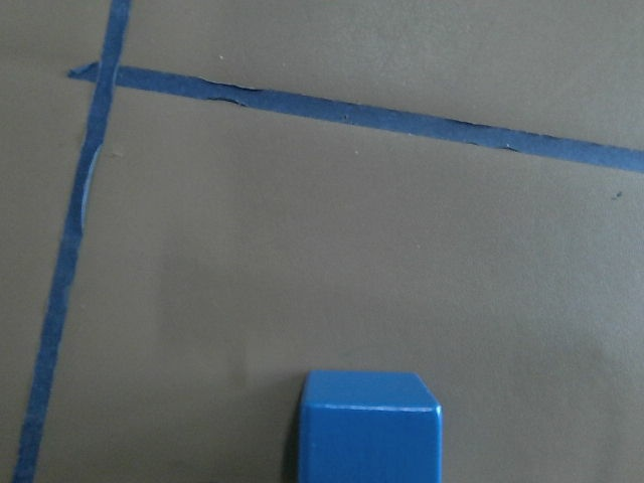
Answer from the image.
How far does the camera sit from the point at <235, 428> (cm)?

Roughly 21.0 cm.

Estimate how far from the lens the point at <575, 411> is. I need it in cm.

Roughly 21.0 cm.

The point at <458, 73>: more than 30 cm from the lens or not? (yes/no)

No.

the depth at the point at <147, 363> (cm)?

Roughly 21.1 cm.

Give me the depth of the point at <576, 71>. I need it in cm.

Roughly 21.7 cm.

The point at <147, 363> from the point at <5, 266>, distance (cm)?

Roughly 8.0 cm.

How far is it from the point at <575, 411> over to the point at <576, 71> (cm)?

Roughly 15.6 cm.

what depth is the point at <488, 271> at
I need it in cm.

Roughly 21.3 cm.

